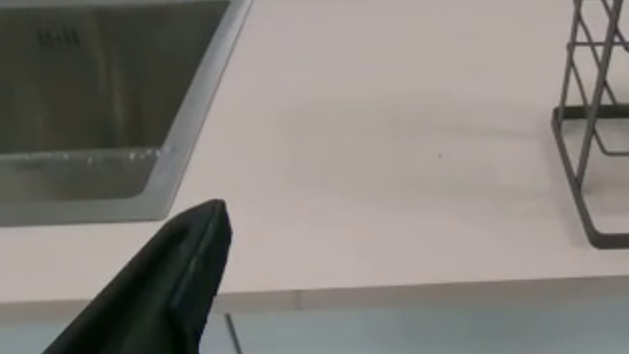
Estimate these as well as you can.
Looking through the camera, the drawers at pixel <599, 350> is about thirty-nine centimetres away.
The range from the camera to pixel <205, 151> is fifty-one centimetres.
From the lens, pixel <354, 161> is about forty-eight centimetres away.
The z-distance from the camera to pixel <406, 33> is sixty-five centimetres.
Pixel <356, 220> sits forty-two centimetres from the camera.
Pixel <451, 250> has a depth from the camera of thirty-eight centimetres.
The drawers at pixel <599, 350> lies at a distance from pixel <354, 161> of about twenty-one centimetres.
